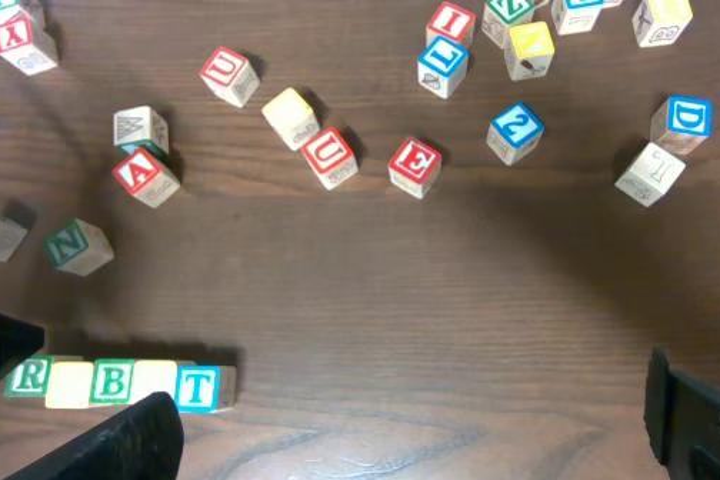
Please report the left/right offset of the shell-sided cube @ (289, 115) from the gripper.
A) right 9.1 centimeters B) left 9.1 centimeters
B) left 9.1 centimeters
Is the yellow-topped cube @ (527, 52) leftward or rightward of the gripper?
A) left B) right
B) right
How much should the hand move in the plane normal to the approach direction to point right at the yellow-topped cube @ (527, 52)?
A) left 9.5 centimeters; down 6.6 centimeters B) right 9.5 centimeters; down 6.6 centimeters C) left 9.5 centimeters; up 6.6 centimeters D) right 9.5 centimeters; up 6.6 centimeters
D) right 9.5 centimeters; up 6.6 centimeters
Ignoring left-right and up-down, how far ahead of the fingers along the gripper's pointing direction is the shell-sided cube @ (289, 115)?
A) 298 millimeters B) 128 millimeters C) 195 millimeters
A) 298 millimeters
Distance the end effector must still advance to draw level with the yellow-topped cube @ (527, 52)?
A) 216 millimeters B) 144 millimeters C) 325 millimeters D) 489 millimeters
C) 325 millimeters
